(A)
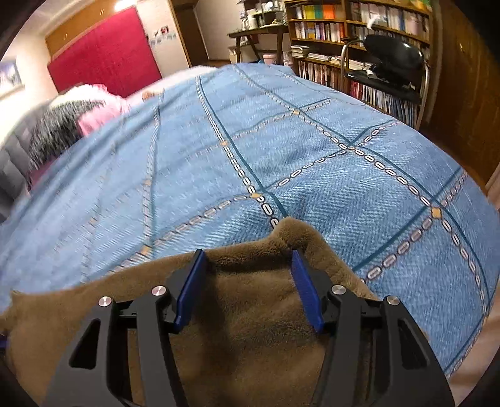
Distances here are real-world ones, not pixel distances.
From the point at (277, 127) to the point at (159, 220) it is 20.0 cm.
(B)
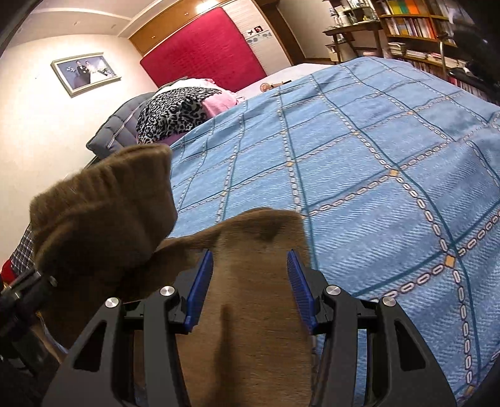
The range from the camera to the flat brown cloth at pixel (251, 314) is 12.0 cm.
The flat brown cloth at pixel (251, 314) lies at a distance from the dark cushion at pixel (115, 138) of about 177.2 cm.
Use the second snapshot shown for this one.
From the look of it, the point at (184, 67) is 268.1 cm from the camera.
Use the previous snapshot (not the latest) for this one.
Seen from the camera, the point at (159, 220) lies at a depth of 19.8 cm.
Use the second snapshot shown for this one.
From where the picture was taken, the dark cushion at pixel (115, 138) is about 130.2 cm away.
